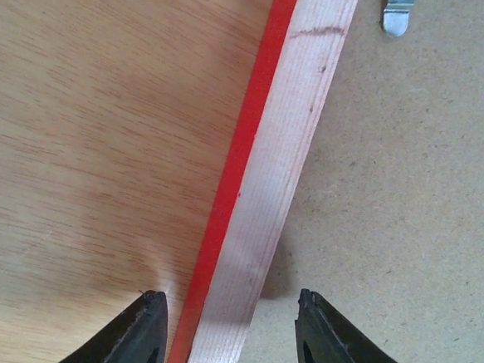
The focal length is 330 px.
the small metal clip vertical offset from gripper line, gripper frame = Up 0.076 m
the small metal clip lateral position vs fingertips = Right 0.051 m
